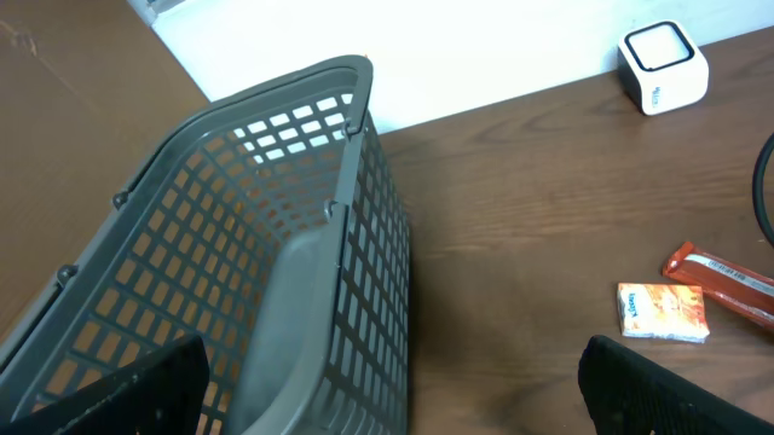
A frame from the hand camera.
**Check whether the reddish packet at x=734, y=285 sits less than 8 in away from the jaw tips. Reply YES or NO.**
NO

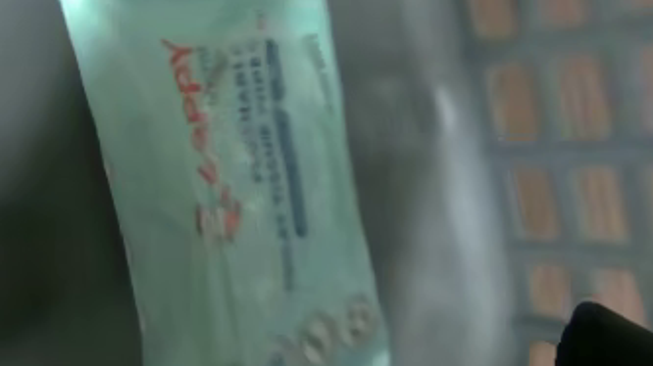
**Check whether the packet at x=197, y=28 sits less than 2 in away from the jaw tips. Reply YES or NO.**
NO

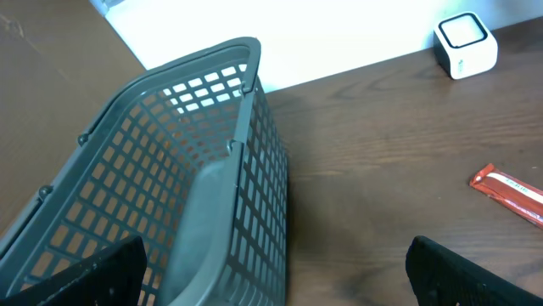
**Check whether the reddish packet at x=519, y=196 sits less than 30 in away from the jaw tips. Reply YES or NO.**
YES

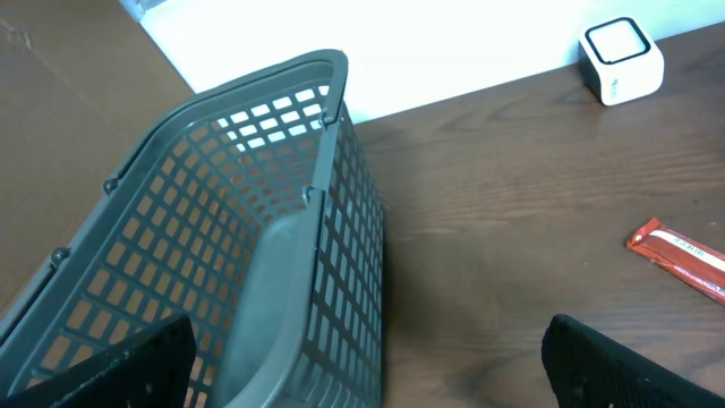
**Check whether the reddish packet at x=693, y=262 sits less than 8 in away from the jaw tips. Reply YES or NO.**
NO

